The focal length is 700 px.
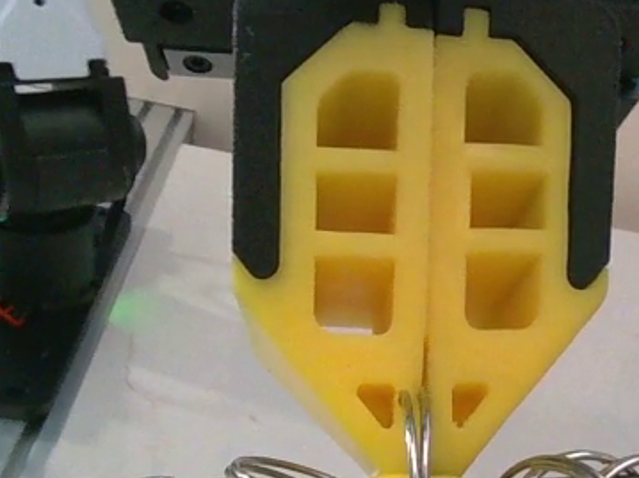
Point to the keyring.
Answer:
(417, 448)

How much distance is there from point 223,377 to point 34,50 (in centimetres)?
20.4

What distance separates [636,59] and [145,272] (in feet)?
1.36

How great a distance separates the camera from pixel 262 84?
0.303 feet

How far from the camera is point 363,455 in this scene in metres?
0.09

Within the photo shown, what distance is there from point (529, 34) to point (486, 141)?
0.02 m

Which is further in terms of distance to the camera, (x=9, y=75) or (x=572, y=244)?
(x=9, y=75)

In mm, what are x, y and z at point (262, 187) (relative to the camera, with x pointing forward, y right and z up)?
(91, -7, 7)

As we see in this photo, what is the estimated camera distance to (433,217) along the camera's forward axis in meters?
0.09

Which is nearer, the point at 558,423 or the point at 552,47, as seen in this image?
the point at 552,47

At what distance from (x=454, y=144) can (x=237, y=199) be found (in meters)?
0.03

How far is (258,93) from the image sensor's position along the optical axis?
92 millimetres

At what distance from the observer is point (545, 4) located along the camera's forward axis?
3.70 inches

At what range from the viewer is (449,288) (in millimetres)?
92

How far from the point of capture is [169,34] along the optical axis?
0.13m

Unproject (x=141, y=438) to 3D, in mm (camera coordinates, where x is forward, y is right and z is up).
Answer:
(382, -93, -106)

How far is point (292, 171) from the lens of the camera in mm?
92

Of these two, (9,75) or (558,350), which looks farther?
(9,75)
